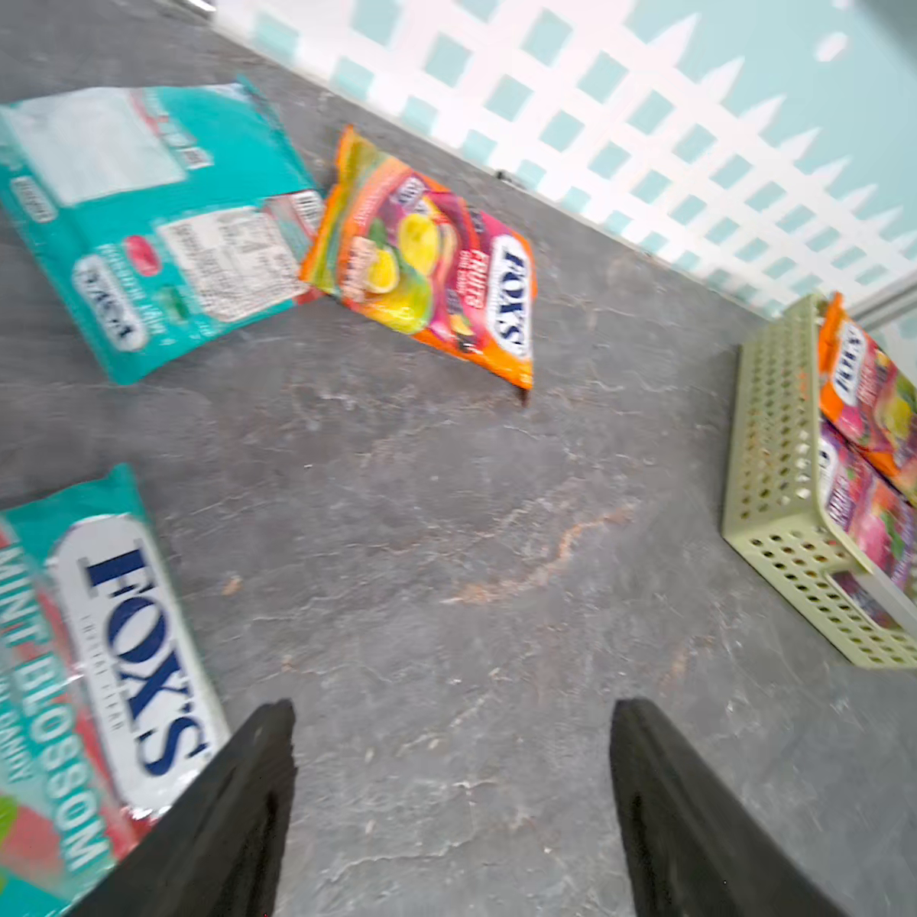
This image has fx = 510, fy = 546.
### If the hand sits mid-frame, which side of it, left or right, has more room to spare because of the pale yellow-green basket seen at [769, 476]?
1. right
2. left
2

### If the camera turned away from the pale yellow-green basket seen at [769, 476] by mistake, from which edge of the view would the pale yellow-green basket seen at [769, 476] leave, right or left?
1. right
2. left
1

